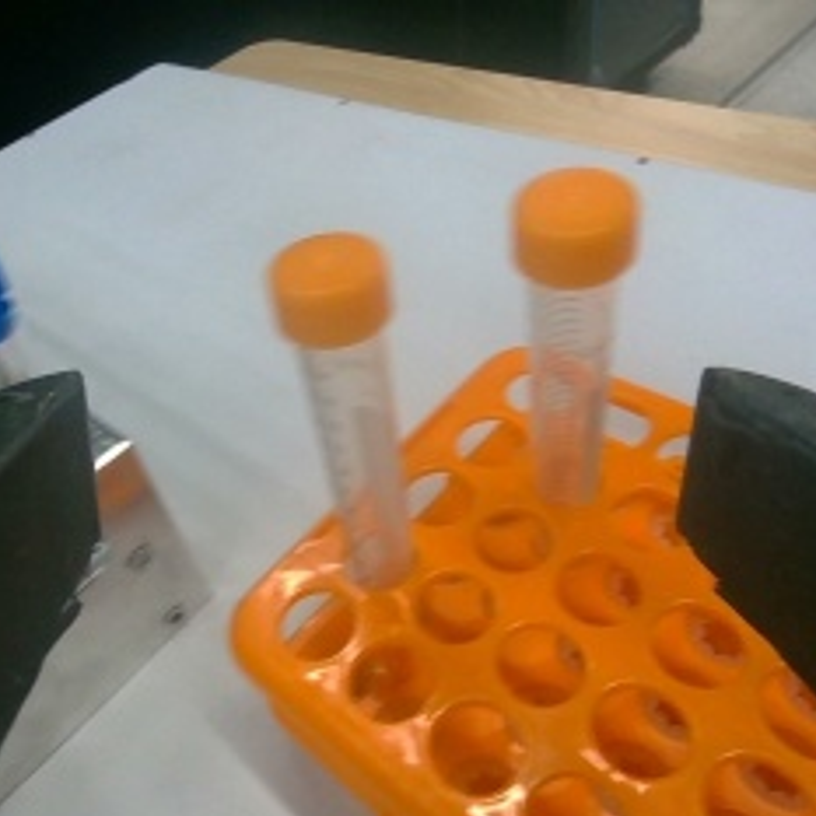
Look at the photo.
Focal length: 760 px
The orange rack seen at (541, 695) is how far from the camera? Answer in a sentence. The orange rack seen at (541, 695) lies at roughly 15.5 cm from the camera.
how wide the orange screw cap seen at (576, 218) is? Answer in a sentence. A gripper closing on the orange screw cap seen at (576, 218) needs an opening of about 1.9 cm.
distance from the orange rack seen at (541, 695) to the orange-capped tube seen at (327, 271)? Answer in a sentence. The straight-line distance between the orange rack seen at (541, 695) and the orange-capped tube seen at (327, 271) is 9.6 cm.
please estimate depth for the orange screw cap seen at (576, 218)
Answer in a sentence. The depth of the orange screw cap seen at (576, 218) is 12.4 cm.
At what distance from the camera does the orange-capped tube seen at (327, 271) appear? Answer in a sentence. The orange-capped tube seen at (327, 271) is at a depth of 12.7 cm.
